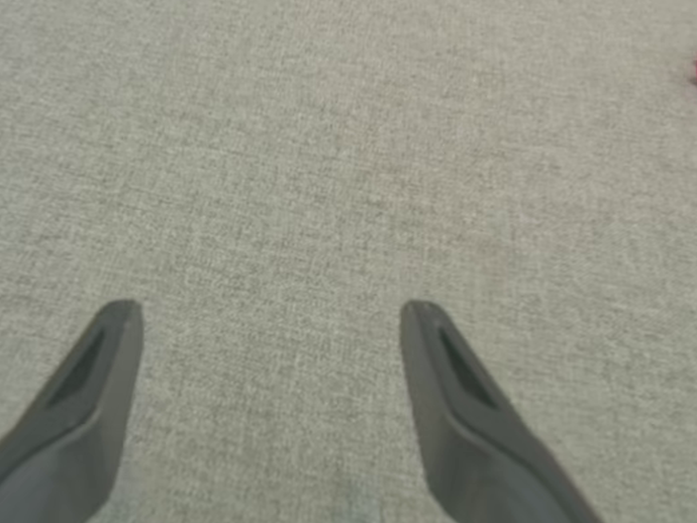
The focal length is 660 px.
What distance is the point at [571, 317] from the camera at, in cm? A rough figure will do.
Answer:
I'd say 17cm.
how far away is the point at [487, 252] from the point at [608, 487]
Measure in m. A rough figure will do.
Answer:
Estimated: 0.06m.
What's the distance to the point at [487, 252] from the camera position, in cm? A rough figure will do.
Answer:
Approximately 18cm.
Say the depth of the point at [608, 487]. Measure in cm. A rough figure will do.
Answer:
Estimated at 15cm.
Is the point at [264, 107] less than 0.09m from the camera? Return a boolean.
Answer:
False
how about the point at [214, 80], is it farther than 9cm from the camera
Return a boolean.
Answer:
True
